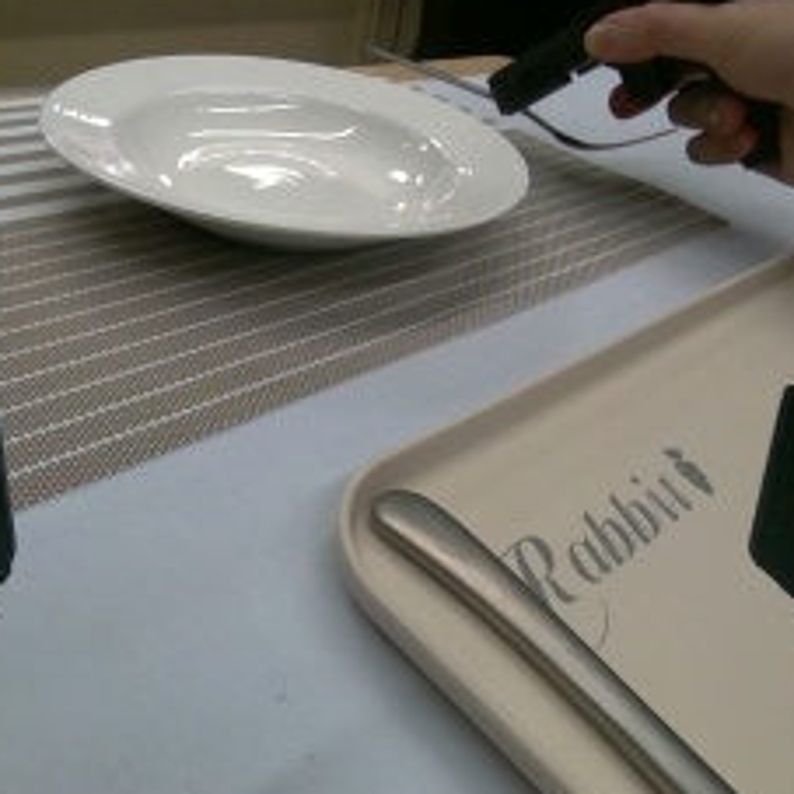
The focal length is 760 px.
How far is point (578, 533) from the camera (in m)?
0.206
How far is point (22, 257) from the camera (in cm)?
28.8
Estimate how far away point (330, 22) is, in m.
1.877
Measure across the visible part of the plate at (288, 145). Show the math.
Physical size ≈ 20.3 cm
Edges: (39, 122), (524, 183)
Size in the image = √((524 − 39)² + (183 − 122)²) = 489 px
